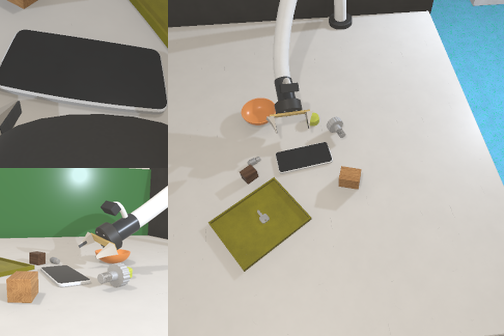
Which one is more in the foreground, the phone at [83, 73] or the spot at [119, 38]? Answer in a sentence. Of the phone at [83, 73] and the spot at [119, 38], the camera is closer to the phone at [83, 73].
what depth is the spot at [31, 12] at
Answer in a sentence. From the viewpoint of this photo, the spot at [31, 12] is 228 millimeters away.
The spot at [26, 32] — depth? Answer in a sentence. Looking through the camera, the spot at [26, 32] is about 196 millimeters away.
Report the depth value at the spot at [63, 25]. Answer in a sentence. The range from the camera to the spot at [63, 25] is 219 millimeters.
